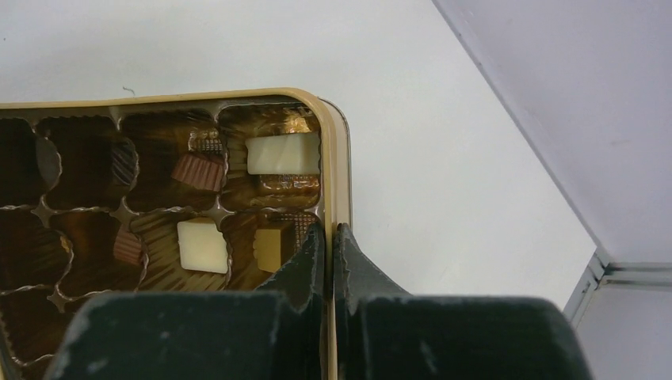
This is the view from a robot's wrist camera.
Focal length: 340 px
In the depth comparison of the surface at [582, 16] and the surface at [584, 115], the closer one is the surface at [582, 16].
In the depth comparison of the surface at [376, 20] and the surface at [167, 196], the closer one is the surface at [167, 196].
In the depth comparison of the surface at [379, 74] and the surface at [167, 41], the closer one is the surface at [167, 41].
